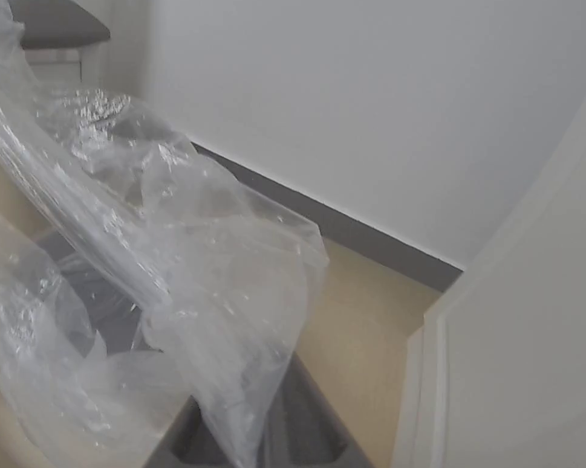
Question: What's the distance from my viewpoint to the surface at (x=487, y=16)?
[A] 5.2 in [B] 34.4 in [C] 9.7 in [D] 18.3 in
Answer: D

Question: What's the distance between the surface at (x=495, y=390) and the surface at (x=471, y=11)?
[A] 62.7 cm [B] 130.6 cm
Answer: A

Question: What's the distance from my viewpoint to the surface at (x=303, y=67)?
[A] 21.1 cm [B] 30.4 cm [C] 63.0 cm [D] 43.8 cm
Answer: C

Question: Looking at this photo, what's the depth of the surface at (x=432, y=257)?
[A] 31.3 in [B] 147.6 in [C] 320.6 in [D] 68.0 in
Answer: A

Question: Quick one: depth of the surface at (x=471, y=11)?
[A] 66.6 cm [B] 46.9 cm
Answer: B

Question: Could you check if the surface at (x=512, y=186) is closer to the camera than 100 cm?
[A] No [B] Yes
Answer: B

